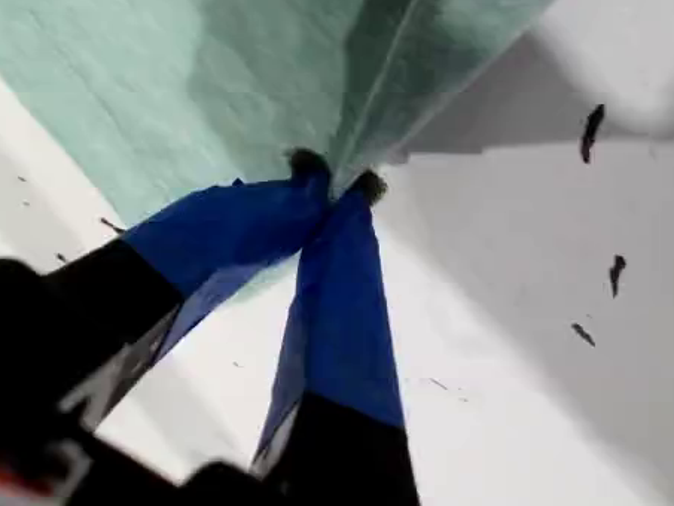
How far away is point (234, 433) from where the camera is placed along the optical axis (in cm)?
25.1

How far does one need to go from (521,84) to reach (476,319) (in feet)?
0.20

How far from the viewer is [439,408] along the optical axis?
0.20 m

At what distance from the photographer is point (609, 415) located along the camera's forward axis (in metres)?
0.17

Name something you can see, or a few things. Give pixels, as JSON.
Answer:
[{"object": "cloth", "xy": [139, 12]}]

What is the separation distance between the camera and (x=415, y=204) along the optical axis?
0.16 meters

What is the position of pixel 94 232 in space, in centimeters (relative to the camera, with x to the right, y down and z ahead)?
(-7.4, -0.6, 22.1)

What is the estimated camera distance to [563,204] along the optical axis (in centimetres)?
14.6

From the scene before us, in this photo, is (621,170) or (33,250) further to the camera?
(33,250)

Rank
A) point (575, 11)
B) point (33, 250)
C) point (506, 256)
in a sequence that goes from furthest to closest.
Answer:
point (33, 250)
point (506, 256)
point (575, 11)

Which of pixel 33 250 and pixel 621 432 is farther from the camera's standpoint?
pixel 33 250

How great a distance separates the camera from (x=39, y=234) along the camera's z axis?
233 millimetres

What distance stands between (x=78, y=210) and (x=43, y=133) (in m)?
0.03

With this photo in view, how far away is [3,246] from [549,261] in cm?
18.2

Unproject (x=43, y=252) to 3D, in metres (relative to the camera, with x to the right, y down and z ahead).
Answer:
(-0.097, 0.000, 0.238)

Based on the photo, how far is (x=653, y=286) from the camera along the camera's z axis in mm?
148

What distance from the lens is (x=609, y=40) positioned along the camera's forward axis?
0.12m

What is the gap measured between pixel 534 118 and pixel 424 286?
0.05 m
